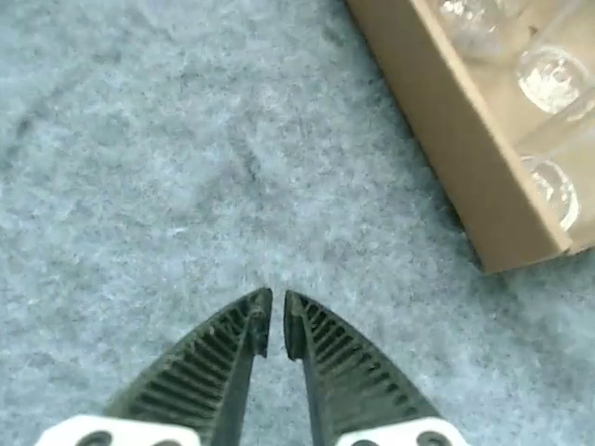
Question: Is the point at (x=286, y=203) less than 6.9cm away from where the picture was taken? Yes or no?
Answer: no

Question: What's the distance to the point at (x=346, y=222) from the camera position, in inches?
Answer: 6.2in

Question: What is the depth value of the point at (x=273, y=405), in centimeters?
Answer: 13.7cm

